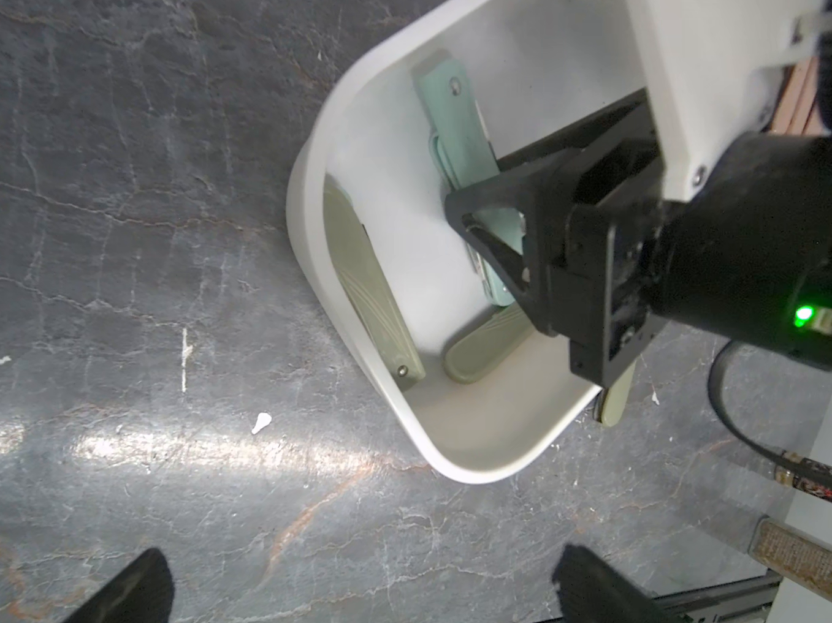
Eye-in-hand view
Q: Distance and direction, both horizontal and vertical, from the gripper's aim to the mint-green folded fruit knife at pixel (x=456, y=127)?
A: 4.7 cm to the right and 8.1 cm up should do it.
Q: How far away along the pointing direction is the mint-green folded fruit knife at pixel (x=456, y=127) from the gripper fingertips?
A: The mint-green folded fruit knife at pixel (x=456, y=127) is 15.9 cm ahead.
